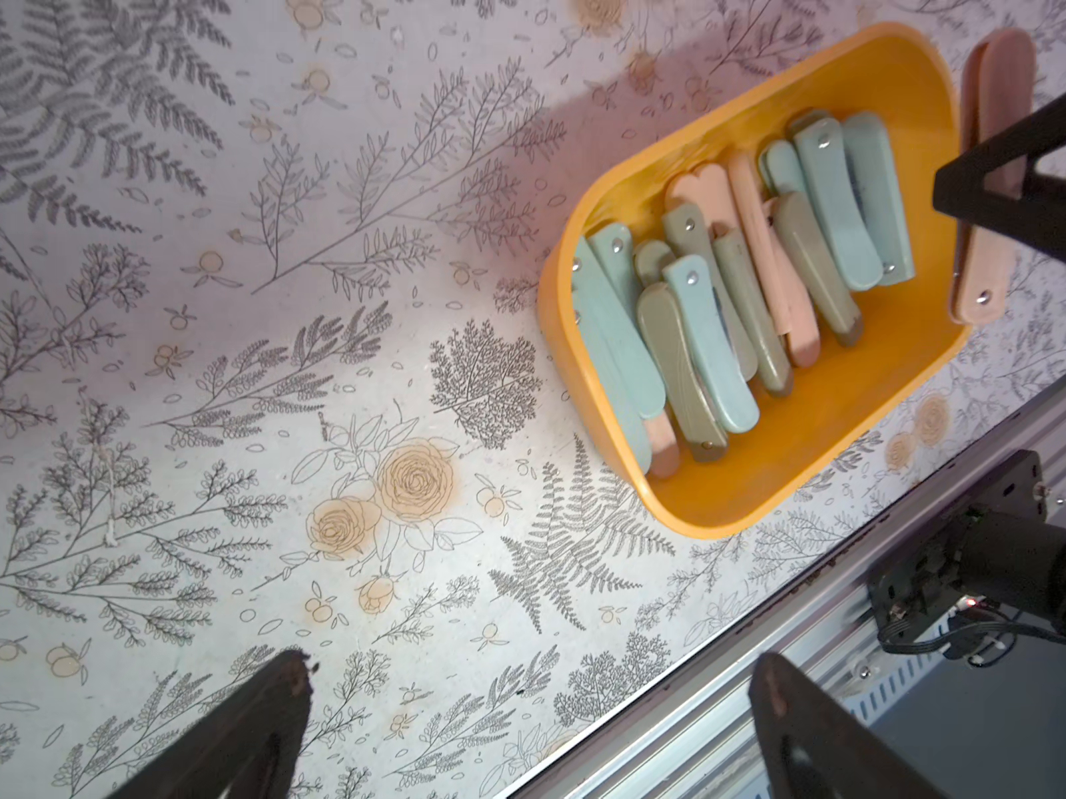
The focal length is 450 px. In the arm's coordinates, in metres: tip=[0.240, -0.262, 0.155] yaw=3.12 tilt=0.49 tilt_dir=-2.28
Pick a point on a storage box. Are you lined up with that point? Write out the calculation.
Storage box: at (883, 73)
Where the gripper would land: (450, 491)
Gap right in the image ~ 0.221 m
Gap up in the image ~ 0.202 m
Image right, in the arm's axes = (cos(yaw), sin(yaw)) = (cos(3.12), sin(3.12)) = (-1.000, 0.022)
Image up, in the arm's axes = (-sin(yaw), cos(yaw)) = (-0.022, -1.000)
Move = gap right * image right + gap up * image up = 0.221 * (-1.000, 0.022) + 0.202 * (-0.022, -1.000) = (-0.225, -0.197) m
Target = tip + move = (0.240, -0.262) + (-0.225, -0.197) = (0.015, -0.459) m
Length of the move = sqrt((-0.225)**2 + (-0.197)**2) = 0.299 m
Lined up (within 0.02 m)? 0.299 >= 0.02, so no
